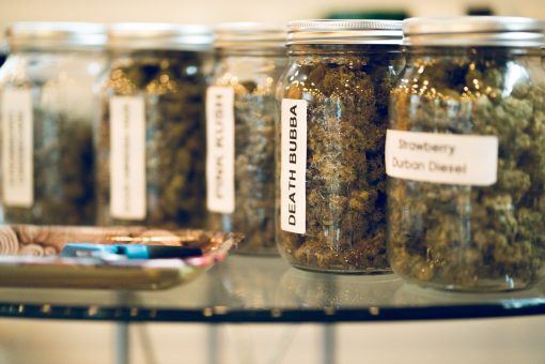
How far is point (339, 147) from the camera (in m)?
0.88
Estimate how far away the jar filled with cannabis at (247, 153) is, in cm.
97.9
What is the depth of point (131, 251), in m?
0.86
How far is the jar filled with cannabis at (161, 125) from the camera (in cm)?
102.9
